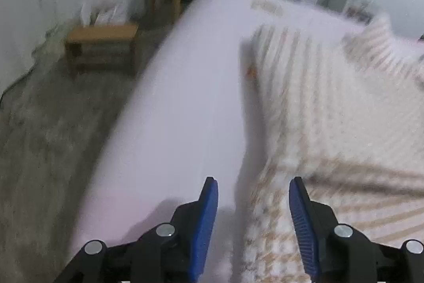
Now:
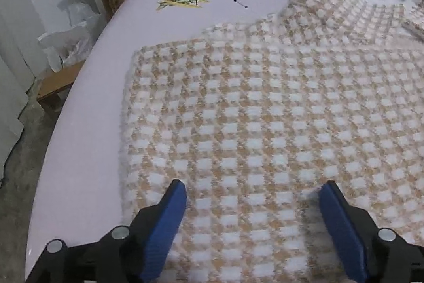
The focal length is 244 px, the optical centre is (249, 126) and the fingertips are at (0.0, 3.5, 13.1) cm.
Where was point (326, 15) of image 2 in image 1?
[372, 56]
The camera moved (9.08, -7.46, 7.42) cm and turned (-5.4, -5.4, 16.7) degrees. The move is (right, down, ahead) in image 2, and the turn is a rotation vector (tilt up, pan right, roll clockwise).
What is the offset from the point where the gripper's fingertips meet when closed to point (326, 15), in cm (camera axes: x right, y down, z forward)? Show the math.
In image 1: (372, 56)
Lens distortion: too large to triangulate
Depth ≈ 20.3 cm
Right of the camera ≈ 7.2 cm
Down from the camera ≈ -10.4 cm
From the fingertips = (right, down, depth) - fingertips = (7.2, -10.4, 20.3) - (0.0, 3.5, 13.1) = (7.2, -13.9, 7.2) cm
Between the fingers? no
